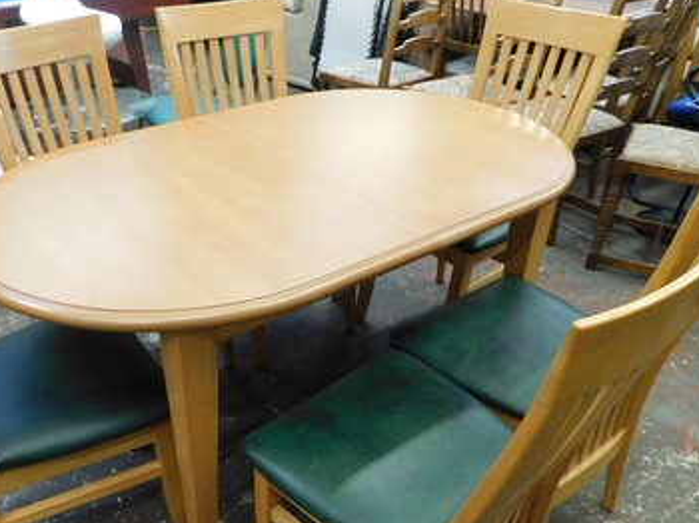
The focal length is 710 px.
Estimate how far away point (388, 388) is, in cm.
146.2
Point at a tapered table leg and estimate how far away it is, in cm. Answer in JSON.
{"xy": [196, 436], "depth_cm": 139.0}
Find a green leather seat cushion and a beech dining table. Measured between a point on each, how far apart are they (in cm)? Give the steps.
Green leather seat cushion: pixel (382, 456), depth ≈ 131.5 cm
Beech dining table: pixel (252, 228), depth ≈ 140.9 cm
Difference in the image plane ≈ 50.2 cm
Depth difference = 140.9 − 131.5 = 9.4 cm
Total distance = √(difference in the image plane² + depth difference²) = √(50.2² + 9.4²) = 51.1 cm
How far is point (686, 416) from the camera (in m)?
2.055
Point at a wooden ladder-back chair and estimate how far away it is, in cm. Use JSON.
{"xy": [456, 468], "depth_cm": 129.0}
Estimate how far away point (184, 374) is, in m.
1.293
